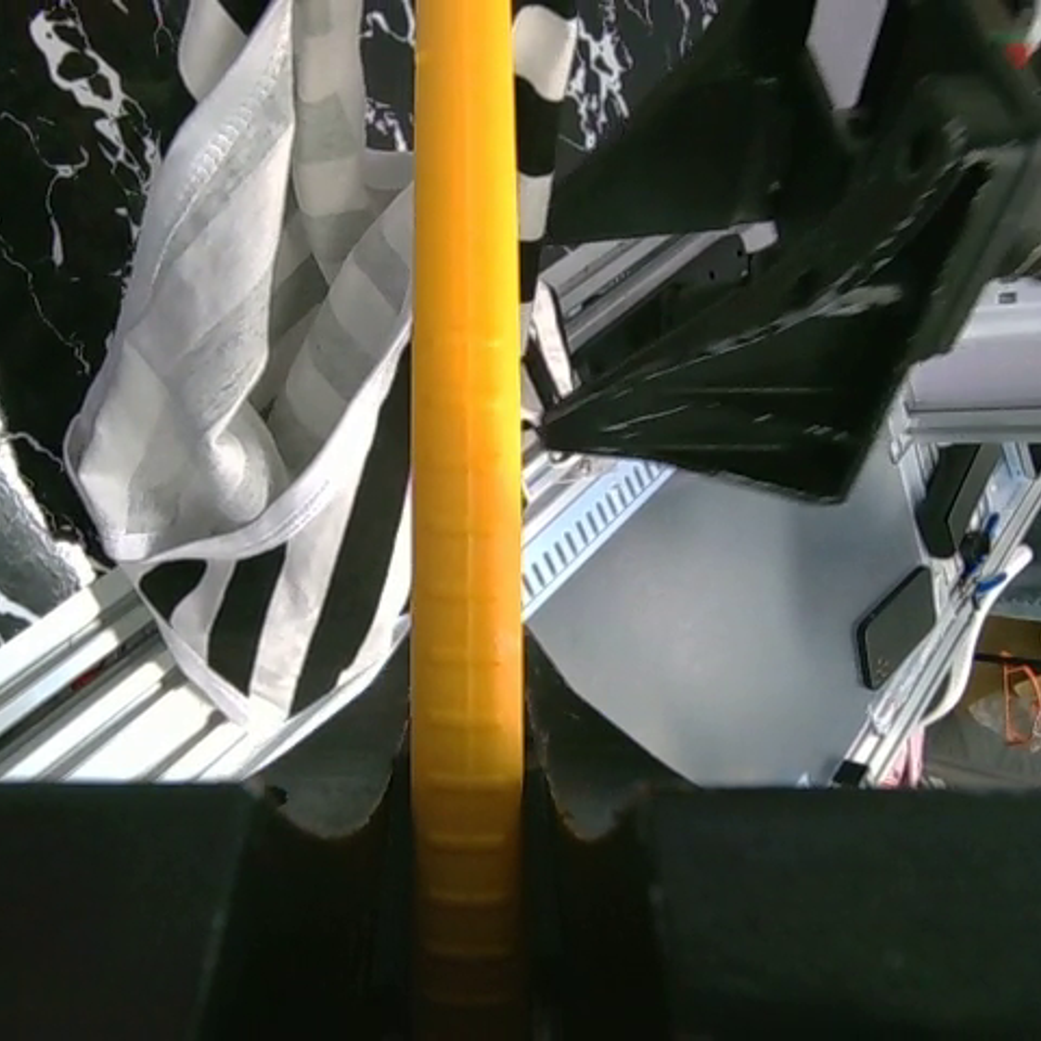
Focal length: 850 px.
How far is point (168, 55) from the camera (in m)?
0.369
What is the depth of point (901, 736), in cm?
88.1
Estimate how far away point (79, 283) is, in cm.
35.2
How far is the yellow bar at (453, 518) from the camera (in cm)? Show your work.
True size ≈ 1.0 cm
Edges: (415, 518), (519, 518)
Size in pixels = 519 − 415 = 104 px
Distance from the camera = focal length × true size / size in pixels = 850 × 1.0 / 104 = 8.2 cm
